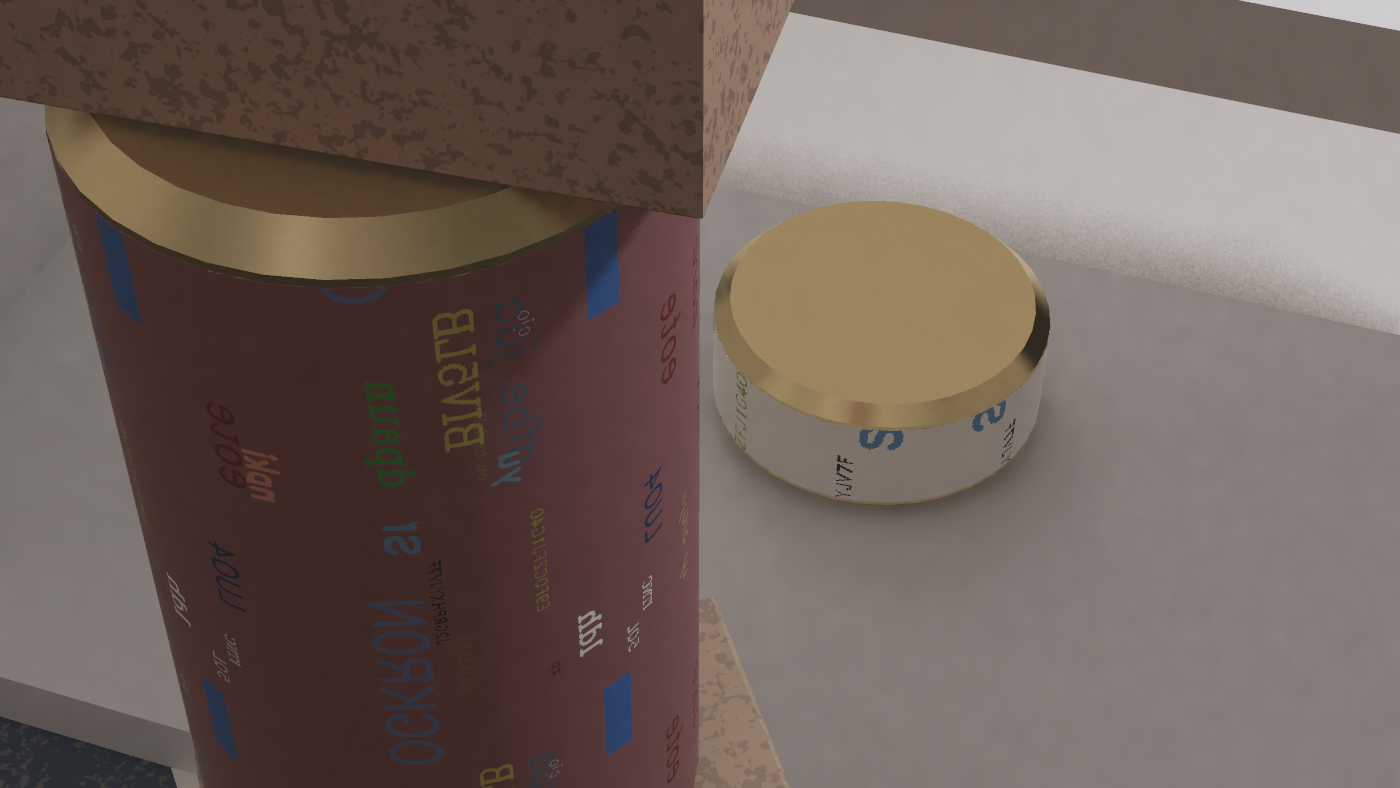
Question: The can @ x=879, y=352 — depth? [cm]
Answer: Looks like 57.7 centimetres.

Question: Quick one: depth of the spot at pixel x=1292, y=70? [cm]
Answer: The camera is 32.3 centimetres from the spot at pixel x=1292, y=70.

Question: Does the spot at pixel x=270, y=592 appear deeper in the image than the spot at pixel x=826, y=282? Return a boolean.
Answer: False

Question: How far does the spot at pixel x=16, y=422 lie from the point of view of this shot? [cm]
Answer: Estimated at 60.9 centimetres.

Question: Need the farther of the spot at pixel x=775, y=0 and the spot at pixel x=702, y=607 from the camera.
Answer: I'd go with the spot at pixel x=702, y=607.

